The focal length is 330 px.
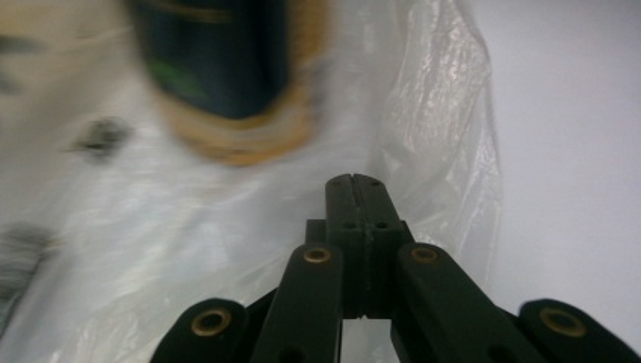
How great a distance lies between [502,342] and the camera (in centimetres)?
4.8

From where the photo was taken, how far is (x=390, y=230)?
0.08m

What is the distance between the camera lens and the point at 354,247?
82 mm

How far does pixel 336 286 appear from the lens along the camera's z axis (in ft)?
0.21

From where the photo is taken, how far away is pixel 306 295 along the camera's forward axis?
0.200ft

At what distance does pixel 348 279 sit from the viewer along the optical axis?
82 millimetres

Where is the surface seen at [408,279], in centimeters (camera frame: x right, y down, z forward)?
(1.8, 2.0, 6.7)

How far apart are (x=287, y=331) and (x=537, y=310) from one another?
43 mm

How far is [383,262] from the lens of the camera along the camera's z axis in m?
0.08

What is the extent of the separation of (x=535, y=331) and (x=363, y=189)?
0.183ft

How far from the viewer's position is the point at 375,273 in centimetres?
8.1

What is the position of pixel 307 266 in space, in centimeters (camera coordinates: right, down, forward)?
(-0.3, 1.8, 6.9)

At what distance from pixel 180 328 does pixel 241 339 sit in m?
0.01

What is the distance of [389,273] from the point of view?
8.1cm

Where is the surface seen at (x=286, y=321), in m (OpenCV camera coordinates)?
(-0.006, 0.023, 0.055)
